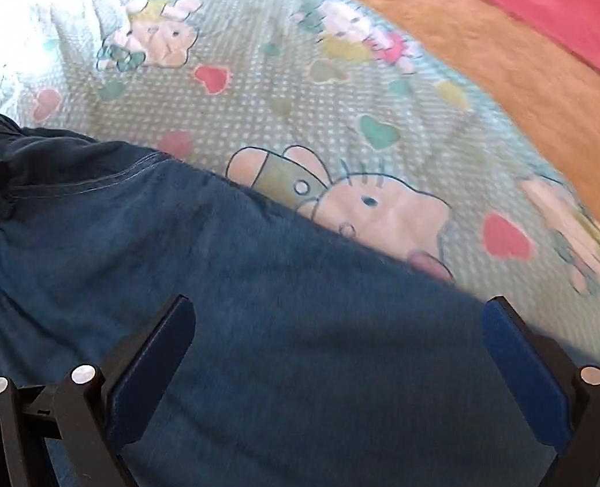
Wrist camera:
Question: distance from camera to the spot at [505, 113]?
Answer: 21 centimeters.

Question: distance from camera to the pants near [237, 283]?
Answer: 15 centimeters.

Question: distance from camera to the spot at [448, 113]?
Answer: 21 centimeters.

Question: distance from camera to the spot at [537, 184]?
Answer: 19 centimeters.

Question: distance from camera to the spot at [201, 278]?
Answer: 15 centimeters.

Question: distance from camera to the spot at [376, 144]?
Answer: 20 centimeters.

